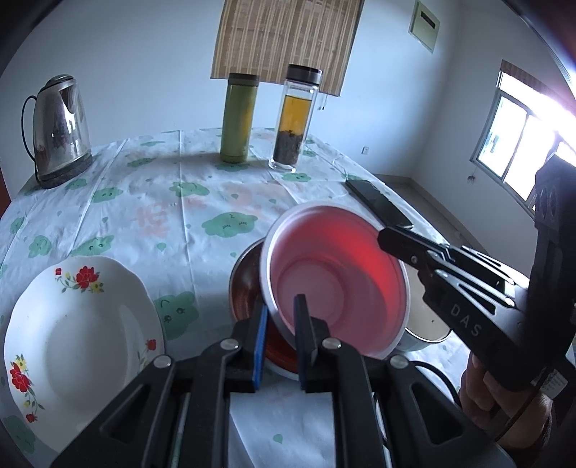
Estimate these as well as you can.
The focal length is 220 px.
Find the depth of the surface at column 428, row 162. Answer in centimetres. 252
If you measured from the camera, would the surface at column 413, row 169 or the surface at column 199, row 103 be closer? surface at column 199, row 103
What is the Euclidean distance between the surface at column 268, row 409 and the surface at column 428, row 162? Answer in centimetres. 349
